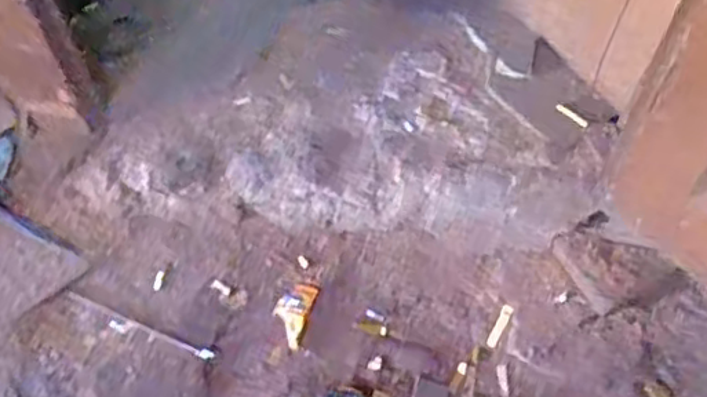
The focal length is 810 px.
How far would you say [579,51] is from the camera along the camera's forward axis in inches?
52.06

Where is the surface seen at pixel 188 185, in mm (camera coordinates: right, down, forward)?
(-269, -21, 1306)

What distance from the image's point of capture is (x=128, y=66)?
1233mm

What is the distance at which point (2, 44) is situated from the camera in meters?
1.09

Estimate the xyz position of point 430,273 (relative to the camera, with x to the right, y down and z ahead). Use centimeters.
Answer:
(12.7, 12.4, 133.8)

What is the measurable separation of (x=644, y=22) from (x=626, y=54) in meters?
0.06

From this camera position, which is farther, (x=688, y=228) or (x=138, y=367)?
(x=138, y=367)

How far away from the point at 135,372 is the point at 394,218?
47.8 centimetres

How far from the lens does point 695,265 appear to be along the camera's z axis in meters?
1.18

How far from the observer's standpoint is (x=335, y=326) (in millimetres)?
1325

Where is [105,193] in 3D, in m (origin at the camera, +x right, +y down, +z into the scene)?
(-0.402, -0.008, 1.298)

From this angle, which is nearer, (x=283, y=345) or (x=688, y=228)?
(x=688, y=228)

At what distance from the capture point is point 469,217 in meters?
1.30

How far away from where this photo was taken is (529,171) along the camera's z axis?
4.189 feet

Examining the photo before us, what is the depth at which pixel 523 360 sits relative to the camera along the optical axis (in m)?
1.31

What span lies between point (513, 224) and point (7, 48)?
31.44 inches

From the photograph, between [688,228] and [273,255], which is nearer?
[688,228]

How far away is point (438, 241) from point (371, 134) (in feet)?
0.68

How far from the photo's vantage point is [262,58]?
1348mm

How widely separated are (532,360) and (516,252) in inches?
6.84

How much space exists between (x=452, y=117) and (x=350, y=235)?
0.830 feet
